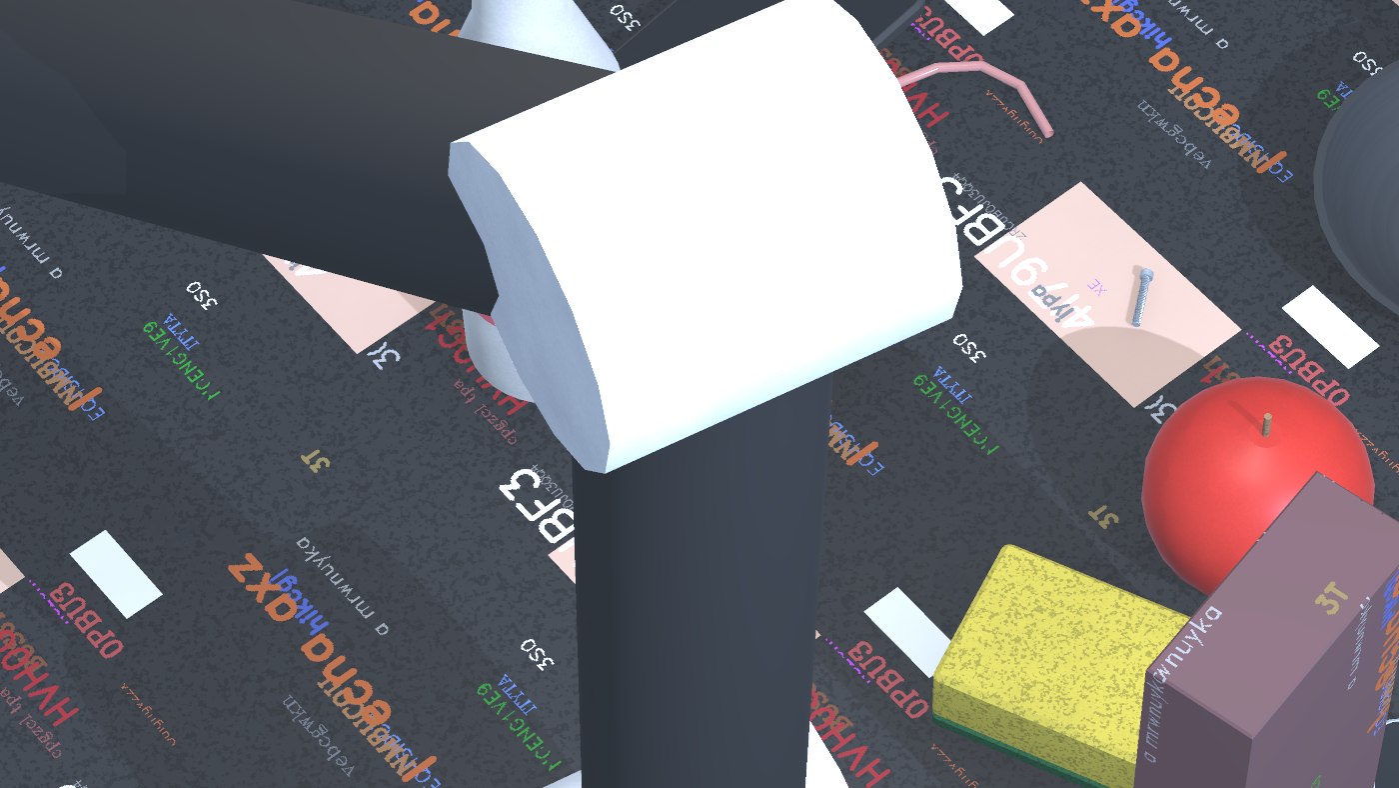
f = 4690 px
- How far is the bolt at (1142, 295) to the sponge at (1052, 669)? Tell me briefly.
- That's roughly 17 cm.
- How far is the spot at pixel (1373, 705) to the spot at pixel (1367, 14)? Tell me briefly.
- That's roughly 36 cm.
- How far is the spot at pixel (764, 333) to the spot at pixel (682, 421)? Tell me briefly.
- That's roughly 3 cm.
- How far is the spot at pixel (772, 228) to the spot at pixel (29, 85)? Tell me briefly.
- That's roughly 23 cm.
